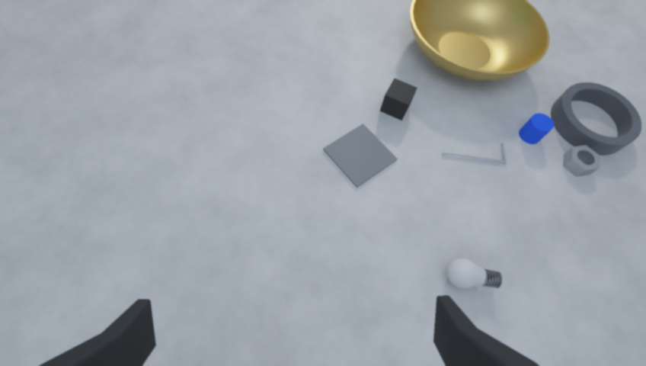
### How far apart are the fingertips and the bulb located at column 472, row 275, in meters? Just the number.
0.270

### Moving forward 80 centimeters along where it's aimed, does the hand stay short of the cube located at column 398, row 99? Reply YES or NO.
NO

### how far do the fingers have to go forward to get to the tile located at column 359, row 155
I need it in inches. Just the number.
12.3

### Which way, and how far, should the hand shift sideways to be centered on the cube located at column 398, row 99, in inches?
right by 4.1

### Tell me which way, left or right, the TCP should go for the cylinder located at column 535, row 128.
right

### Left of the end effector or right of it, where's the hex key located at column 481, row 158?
right

